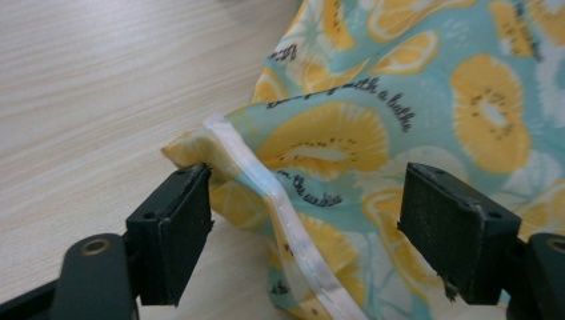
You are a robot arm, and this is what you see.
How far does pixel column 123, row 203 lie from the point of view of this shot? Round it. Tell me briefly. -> Roughly 15 cm.
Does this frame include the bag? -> Yep.
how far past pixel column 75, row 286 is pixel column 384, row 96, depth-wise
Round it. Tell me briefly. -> I'd say 7 cm.
